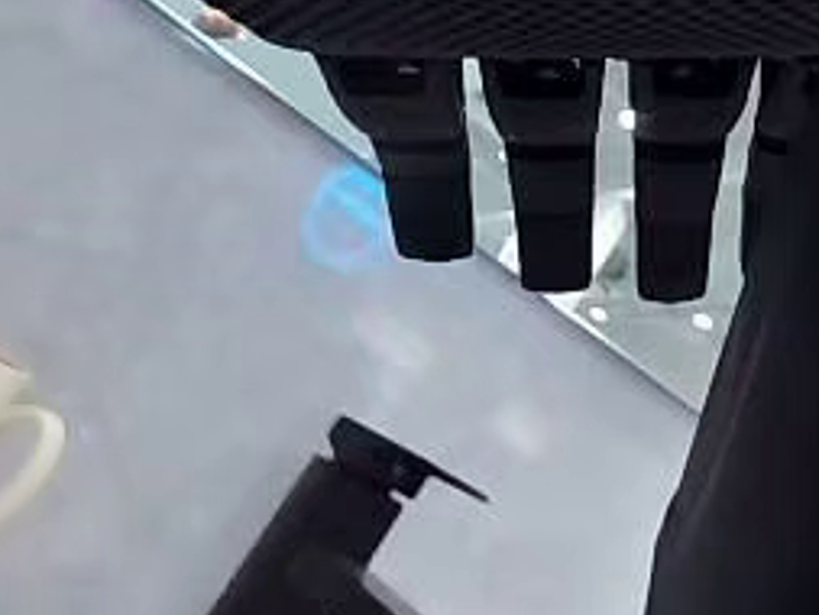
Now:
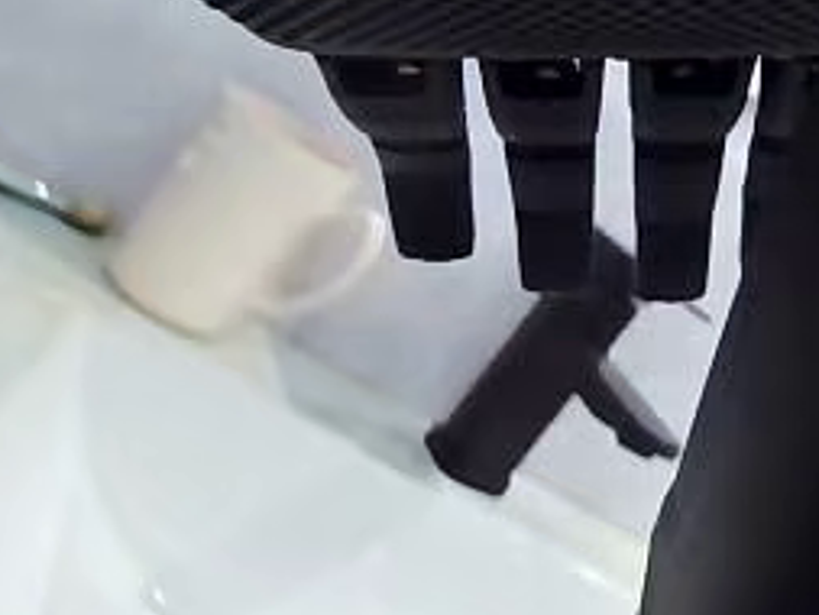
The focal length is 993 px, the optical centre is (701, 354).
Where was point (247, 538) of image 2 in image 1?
out of view
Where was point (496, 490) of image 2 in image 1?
out of view
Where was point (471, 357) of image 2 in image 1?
[193, 604]
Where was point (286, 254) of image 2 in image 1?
out of view
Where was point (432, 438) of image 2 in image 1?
out of view
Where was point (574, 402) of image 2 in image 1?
out of view
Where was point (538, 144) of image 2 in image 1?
on the gripper
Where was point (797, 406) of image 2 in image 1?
on the gripper
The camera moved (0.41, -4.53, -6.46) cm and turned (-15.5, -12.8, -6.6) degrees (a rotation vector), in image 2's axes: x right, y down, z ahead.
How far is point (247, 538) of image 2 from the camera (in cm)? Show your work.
In image 1: out of view, so can't triangulate
Depth by eye ≈ 50.9 cm
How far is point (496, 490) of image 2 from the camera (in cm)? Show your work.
In image 1: out of view, so can't triangulate
Depth by eye ≈ 59.3 cm
